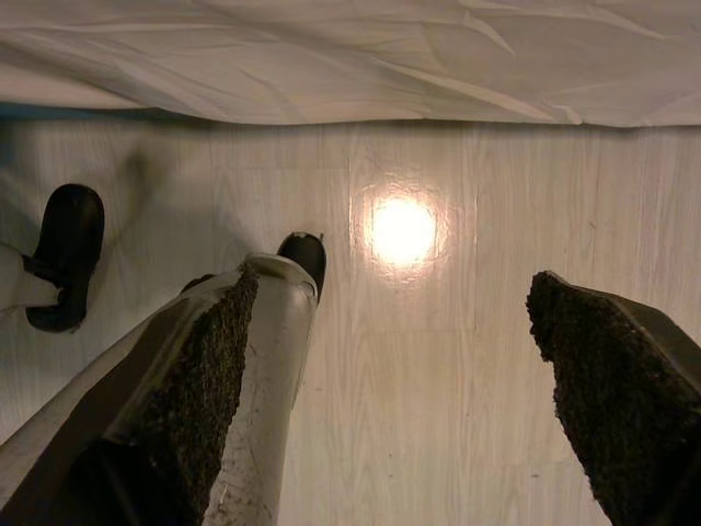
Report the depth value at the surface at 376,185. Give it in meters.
0.629 m
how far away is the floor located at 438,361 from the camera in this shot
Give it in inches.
26.6 in
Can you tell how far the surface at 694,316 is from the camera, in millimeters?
705 mm
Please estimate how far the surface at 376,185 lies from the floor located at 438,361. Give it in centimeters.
28.4 cm
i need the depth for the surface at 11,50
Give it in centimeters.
27.2 cm
